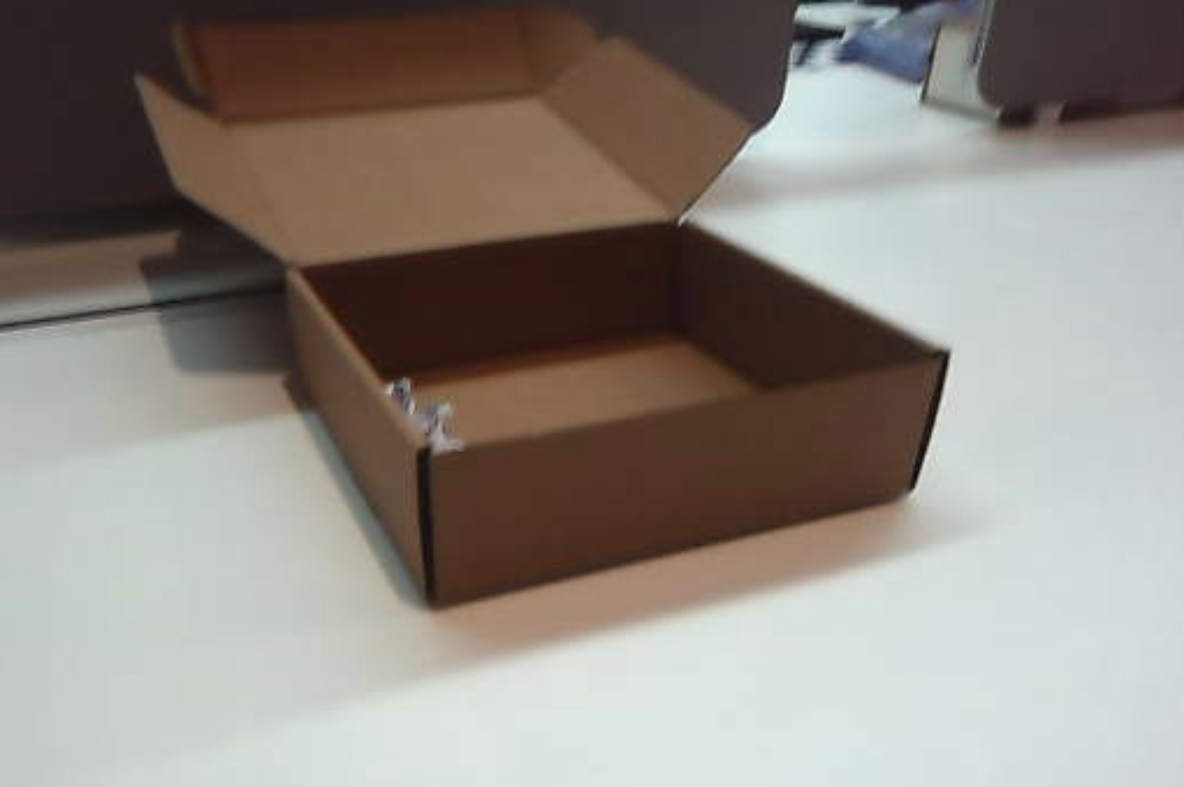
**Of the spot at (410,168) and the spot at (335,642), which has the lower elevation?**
the spot at (335,642)

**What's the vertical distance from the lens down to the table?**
22.1 centimeters

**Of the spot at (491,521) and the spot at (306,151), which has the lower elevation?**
the spot at (491,521)

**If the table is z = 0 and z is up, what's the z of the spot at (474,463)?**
5.6 centimeters

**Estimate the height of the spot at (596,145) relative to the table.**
7.2 centimeters

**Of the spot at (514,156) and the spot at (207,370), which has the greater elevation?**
the spot at (514,156)

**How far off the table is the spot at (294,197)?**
6.7 centimeters

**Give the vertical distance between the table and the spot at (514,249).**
5.4 centimeters

